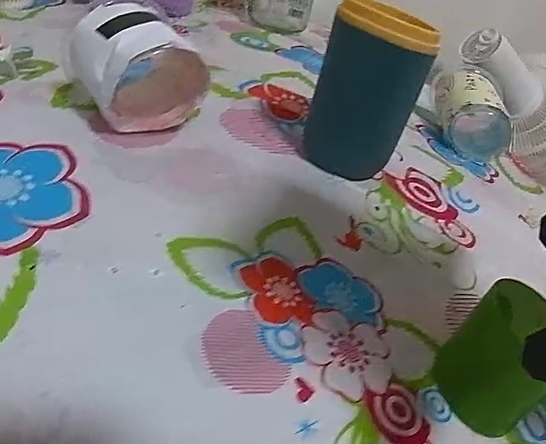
Distance of the white jar at column 130, row 64 from the lens? (in metres) Reply in plain English. Write 'none' for anything that's not in the picture.
Roughly 0.24 meters.
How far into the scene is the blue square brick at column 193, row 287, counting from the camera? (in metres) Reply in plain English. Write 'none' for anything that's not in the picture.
none
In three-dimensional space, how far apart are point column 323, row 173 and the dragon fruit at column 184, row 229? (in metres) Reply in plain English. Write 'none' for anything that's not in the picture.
none
At which pixel can you see a green cup, and how far away, in metres? Write 'none' for anything that's not in the picture.
column 493, row 357, 0.17 meters
